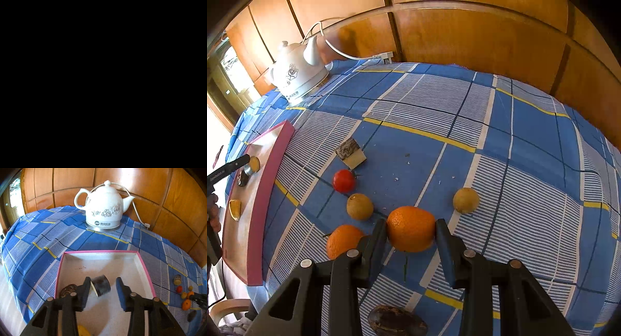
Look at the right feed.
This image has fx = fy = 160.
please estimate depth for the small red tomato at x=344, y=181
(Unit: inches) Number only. 6
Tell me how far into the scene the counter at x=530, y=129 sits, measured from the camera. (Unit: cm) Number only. 17
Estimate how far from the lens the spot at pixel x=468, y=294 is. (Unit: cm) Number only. 5
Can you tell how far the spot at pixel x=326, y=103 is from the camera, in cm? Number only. 26
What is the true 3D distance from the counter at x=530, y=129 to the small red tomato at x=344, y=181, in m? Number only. 0.25
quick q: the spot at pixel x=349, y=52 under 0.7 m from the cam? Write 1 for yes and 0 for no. 1
